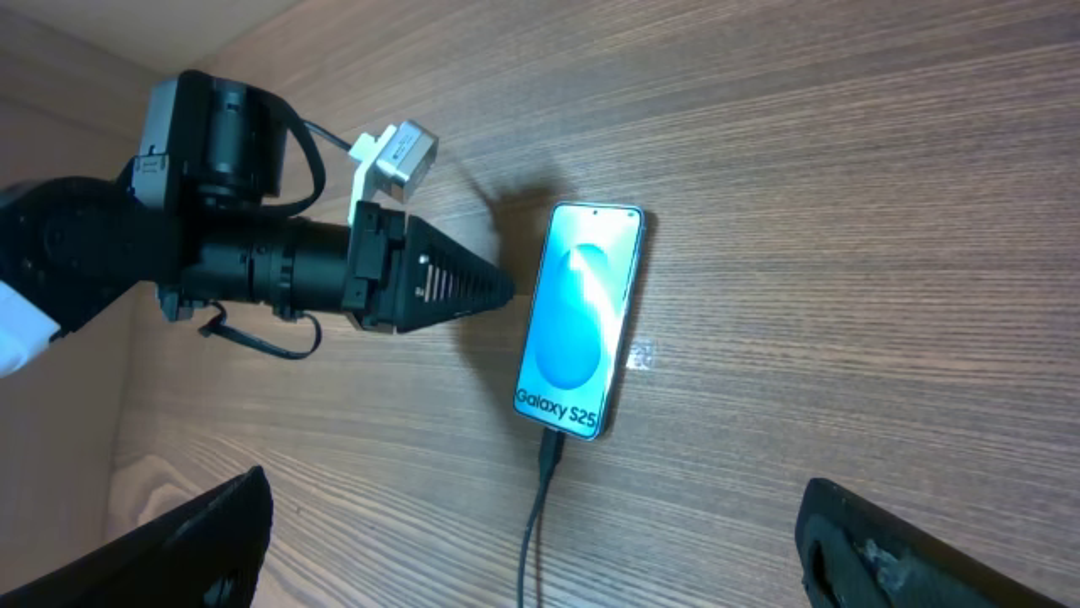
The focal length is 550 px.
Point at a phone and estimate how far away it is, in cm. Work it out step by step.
Location: (591, 255)
Edges: (556, 427), (601, 205)
Apparent size = sqrt((601 - 556)^2 + (427 - 205)^2) = 227 px
Physical size: about 14.4 cm
Depth = focal length * physical size / apparent size = 550 * 14.4 / 227 = 34.9 cm
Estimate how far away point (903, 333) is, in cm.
25.6
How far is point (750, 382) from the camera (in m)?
0.292
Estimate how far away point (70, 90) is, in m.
0.731
